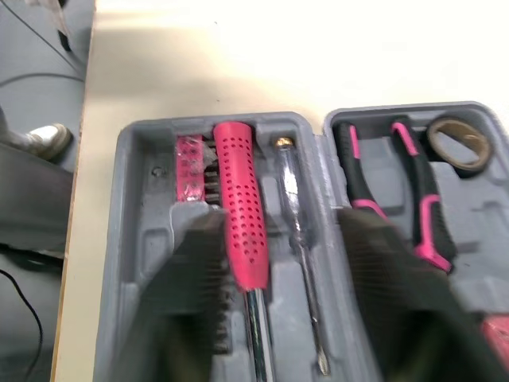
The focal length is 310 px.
Relative to the camera, the pink hammer handle at (246, 234) sits at a depth of 0.168 meters.
The pink hammer handle at (246, 234) has a width of 0.020 meters.
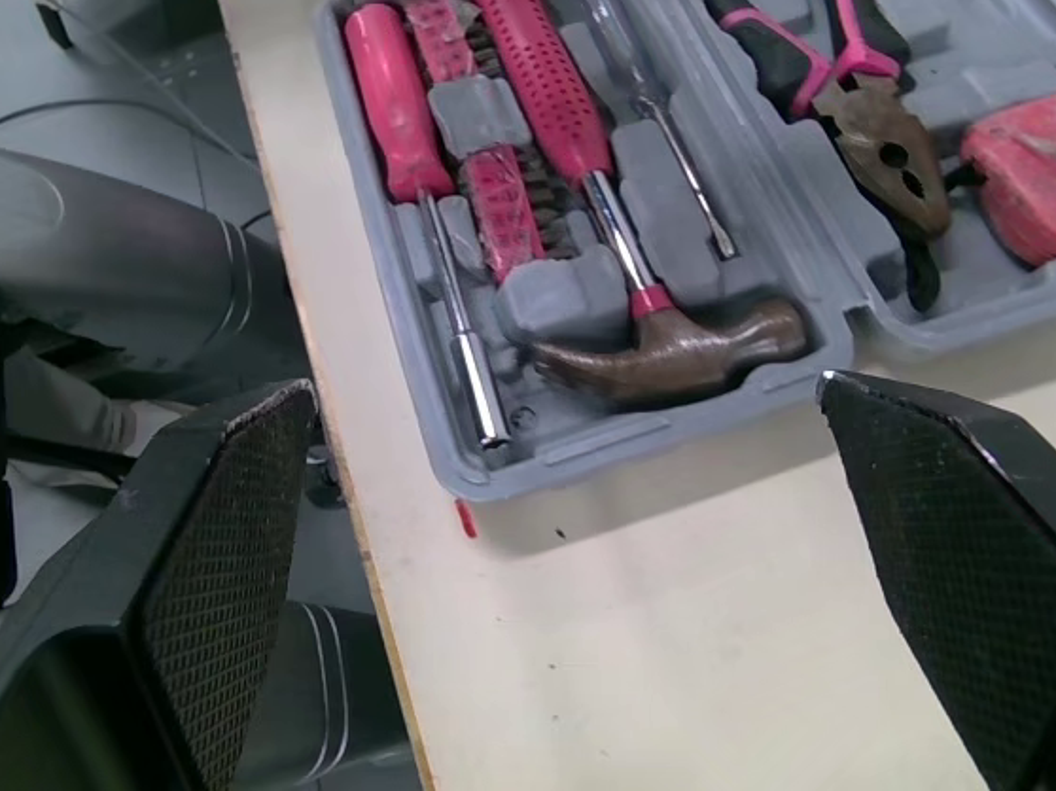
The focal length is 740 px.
Relative to the camera, the pink hammer handle at (385, 67) sits at a depth of 0.259 meters.
